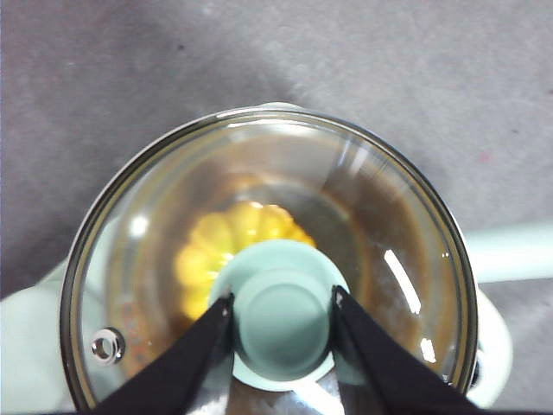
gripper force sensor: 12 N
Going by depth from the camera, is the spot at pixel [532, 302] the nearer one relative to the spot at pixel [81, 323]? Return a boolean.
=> false
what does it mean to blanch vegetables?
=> boil briefly, then cool in ice water
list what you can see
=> glass lid with green knob, yellow-orange lobed object, pale green pot or pan, dark gripper fingers, grey surface
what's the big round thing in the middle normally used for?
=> It's a lid, used to cover a pot or pan while cooking.
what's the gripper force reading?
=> The gripper force reads 12 N.
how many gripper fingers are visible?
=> Two gripper fingers are visible.
